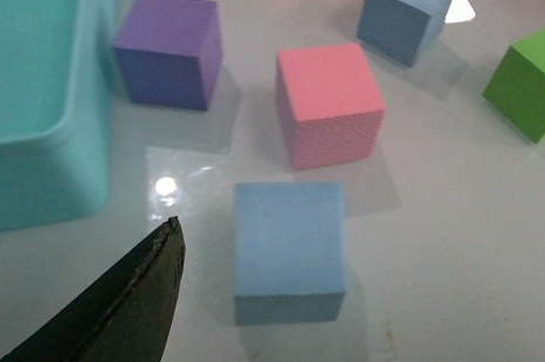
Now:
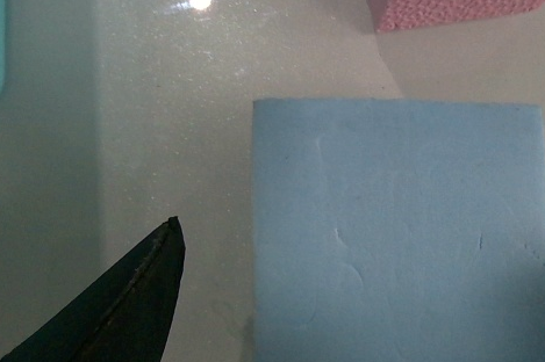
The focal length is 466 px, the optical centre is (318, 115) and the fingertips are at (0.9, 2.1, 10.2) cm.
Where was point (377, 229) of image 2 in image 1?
[280, 225]
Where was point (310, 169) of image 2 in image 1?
[256, 207]
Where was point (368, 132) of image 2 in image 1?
[276, 194]
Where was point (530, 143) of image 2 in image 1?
[336, 195]
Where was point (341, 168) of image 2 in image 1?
[267, 205]
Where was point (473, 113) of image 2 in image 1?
[315, 186]
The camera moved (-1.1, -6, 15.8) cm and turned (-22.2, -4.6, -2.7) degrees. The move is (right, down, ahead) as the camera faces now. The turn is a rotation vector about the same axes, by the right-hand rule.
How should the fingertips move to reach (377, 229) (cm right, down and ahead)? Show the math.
In image 1: (280, 225)
Lens distortion: small
With the camera's turn undone = (280, 225) rotated by (22.2, 4.6, 2.7) degrees = (317, 41)
Disparity in y = 41 - 229 = -188 px
Pixels from centre = 41 - 115 = -74 px
Depth = (focal length * move down - pixels from centre * move ahead) / disparity = (466 * (-6) - (-74) * 15.8) / (-188) = (-2796 - (-1169.2)) / (-188) = -1626.8 / (-188) = 8.7 cm
Right of the camera = (x - centre x) * depth / focal length = (377 - 318) * 8.7 / 466 = 1.1 cm
Down from the camera = (y - centre y) * depth / focal length = (229 - 115) * 8.7 / 466 = 2.1 cm
From the fingertips = (right, down, depth) - fingertips = (1.1, 2.1, 8.7) - (0.9, 2.1, 10.2) = (0.2, 0.0, -1.5) cm
Is that point where the fingertips would close? yes
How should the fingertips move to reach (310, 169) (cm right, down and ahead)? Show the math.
In image 1: (256, 207)
Lens distortion: small
With the camera's turn undone = (256, 207) rotated by (22.2, 4.6, 2.7) degrees = (294, 22)
Disparity in y = 22 - 169 = -147 px
Pixels from centre = 22 - 115 = -93 px
Depth = (focal length * move down - pixels from centre * move ahead) / disparity = (466 * (-6) - (-93) * 15.8) / (-147) = (-2796 - (-1469.4)) / (-147) = -1326.6 / (-147) = 9.0 cm
Right of the camera = (x - centre x) * depth / focal length = (310 - 318) * 9.0 / 466 = -0.2 cm
Down from the camera = (y - centre y) * depth / focal length = (169 - 115) * 9.0 / 466 = 1.0 cm
From the fingertips = (right, down, depth) - fingertips = (-0.2, 1.0, 9.0) - (0.9, 2.1, 10.2) = (-1.1, -1.1, -1.2) cm
Is that point where the fingertips would close? maybe
